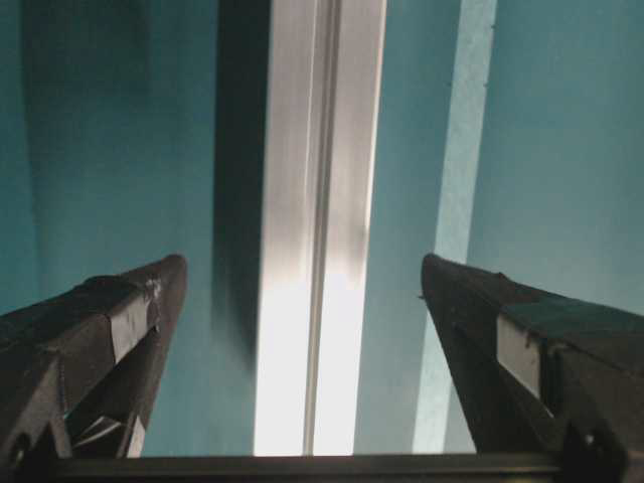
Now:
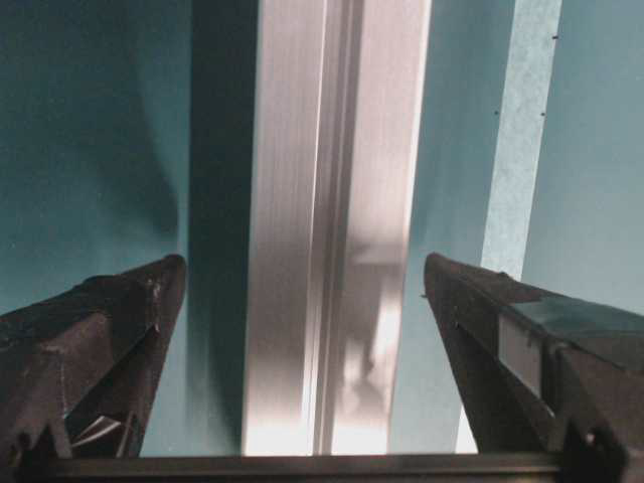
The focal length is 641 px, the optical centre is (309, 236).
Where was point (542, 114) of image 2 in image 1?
[486, 86]
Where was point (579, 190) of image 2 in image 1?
[517, 146]
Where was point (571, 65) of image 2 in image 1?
[506, 48]
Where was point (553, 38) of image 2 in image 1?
[492, 27]
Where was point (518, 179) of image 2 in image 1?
[469, 139]
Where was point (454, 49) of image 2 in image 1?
[414, 38]
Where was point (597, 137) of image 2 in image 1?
[530, 103]
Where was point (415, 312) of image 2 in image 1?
[391, 248]
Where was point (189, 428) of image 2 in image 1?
[213, 349]
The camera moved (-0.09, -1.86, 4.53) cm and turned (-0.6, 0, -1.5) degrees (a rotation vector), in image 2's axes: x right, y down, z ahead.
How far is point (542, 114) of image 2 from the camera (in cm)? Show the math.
Same point in image 1: (486, 86)
Lens distortion: small
Without the rotation = (486, 86) rotated by (0.6, 0, 1.5) degrees = (490, 84)
Disparity in x = 490 - 542 = -52 px
Pixels from centre = 490 - 309 = 181 px
Depth = (focal length * move right - pixels from centre * move ahead) / disparity = (641 * (-0.09) - 181 * 4.53) / (-52) = (-57.69 - 819.93) / (-52) = -877.62 / (-52) = 16.9 cm
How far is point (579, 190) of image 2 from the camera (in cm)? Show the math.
Same point in image 1: (517, 146)
Lens distortion: small
Without the rotation = (517, 146) rotated by (0.6, 0, 1.5) degrees = (520, 145)
Disparity in x = 520 - 579 = -59 px
Pixels from centre = 520 - 309 = 211 px
Depth = (focal length * move right - pixels from centre * move ahead) / disparity = (641 * (-0.09) - 211 * 4.53) / (-59) = (-57.69 - 955.83) / (-59) = -1013.52 / (-59) = 17.2 cm
